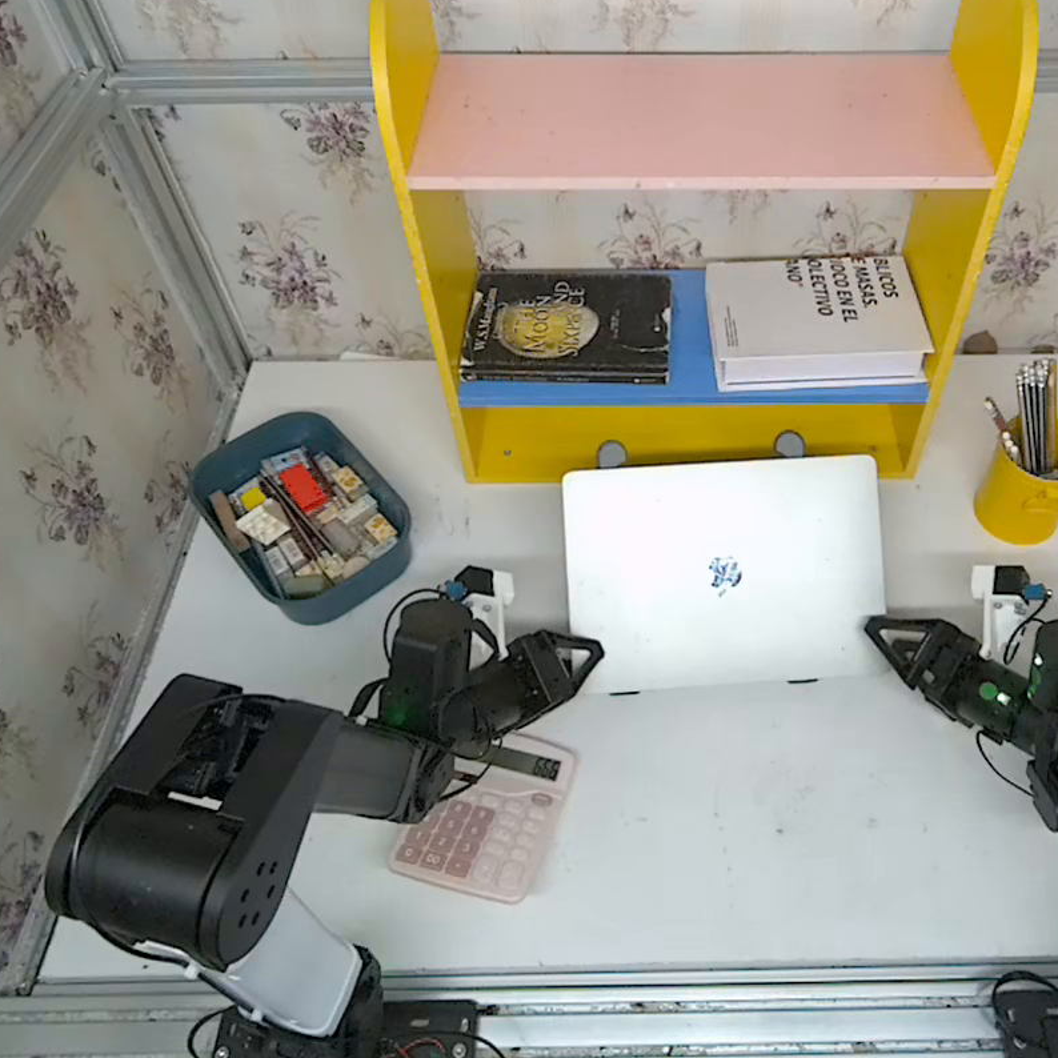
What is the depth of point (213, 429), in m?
1.20
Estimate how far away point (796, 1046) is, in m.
0.76
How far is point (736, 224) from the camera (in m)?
1.14
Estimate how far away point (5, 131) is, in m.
0.85
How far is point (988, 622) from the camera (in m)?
0.87
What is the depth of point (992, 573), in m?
0.89
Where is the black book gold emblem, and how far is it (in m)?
(523, 327), 1.042 m
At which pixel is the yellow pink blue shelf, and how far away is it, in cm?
(465, 124), 85.5 cm
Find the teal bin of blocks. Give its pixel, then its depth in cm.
(301, 508), 104.3 cm
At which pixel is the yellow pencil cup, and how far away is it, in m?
(1020, 505), 1.001 m
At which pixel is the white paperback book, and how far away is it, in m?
(769, 324), 1.011 m
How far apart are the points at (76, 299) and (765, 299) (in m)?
0.68
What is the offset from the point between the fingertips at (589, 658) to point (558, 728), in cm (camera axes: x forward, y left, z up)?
0.1, 2.9, -6.6
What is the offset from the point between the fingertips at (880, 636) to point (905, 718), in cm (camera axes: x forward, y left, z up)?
-0.7, -2.3, -7.7
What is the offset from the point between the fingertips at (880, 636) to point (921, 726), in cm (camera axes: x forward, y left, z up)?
-1.5, -3.6, -8.3
